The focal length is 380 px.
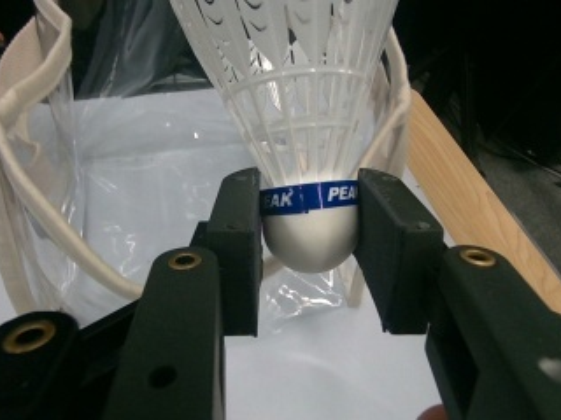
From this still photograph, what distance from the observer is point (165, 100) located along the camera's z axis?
17.43 inches

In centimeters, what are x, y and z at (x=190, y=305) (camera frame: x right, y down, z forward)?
(-1.4, 1.5, 6.1)

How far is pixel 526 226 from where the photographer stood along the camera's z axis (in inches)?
49.03

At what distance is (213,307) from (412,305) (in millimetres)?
44

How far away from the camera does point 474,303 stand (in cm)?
6.1

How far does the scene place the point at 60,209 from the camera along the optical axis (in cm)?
35.6

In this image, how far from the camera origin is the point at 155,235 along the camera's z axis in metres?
0.35

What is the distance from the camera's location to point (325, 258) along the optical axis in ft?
0.32

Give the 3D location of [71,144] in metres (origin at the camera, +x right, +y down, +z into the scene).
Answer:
(-0.218, -0.069, 0.396)

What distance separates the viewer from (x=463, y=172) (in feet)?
1.50

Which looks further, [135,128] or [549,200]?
[549,200]

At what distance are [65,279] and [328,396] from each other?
0.23 meters

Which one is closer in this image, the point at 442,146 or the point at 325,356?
the point at 325,356

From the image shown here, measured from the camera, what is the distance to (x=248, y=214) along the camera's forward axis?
3.29 inches

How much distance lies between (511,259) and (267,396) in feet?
0.93

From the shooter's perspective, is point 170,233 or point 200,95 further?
point 200,95

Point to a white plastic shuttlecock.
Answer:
(305, 132)

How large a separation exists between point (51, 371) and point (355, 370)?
10.92 inches
